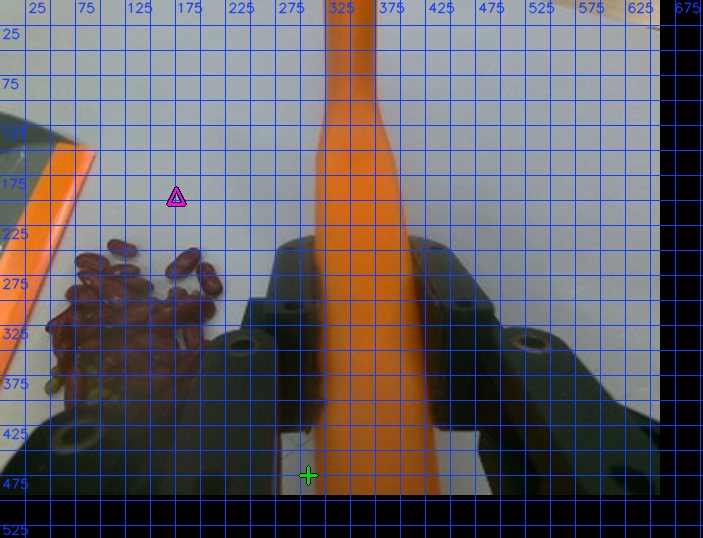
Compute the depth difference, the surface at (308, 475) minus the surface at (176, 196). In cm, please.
about -6.6cm
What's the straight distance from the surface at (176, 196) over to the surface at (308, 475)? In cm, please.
about 13.2cm
